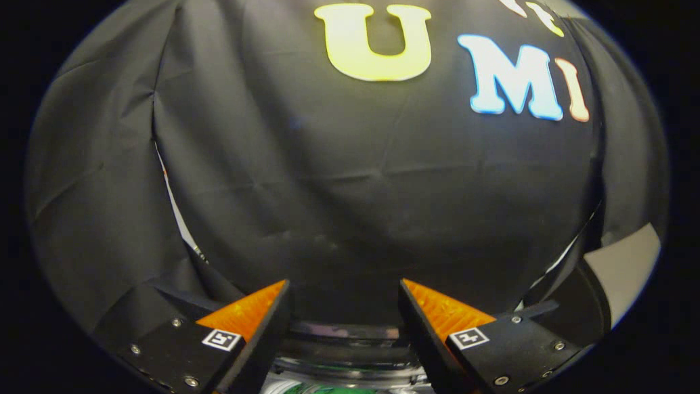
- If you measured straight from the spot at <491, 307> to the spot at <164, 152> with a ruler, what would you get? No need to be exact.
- about 1.42 m
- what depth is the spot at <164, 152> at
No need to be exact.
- about 0.43 m
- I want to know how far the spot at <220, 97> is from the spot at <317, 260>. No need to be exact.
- about 0.60 m
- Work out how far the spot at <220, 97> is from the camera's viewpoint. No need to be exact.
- about 0.43 m
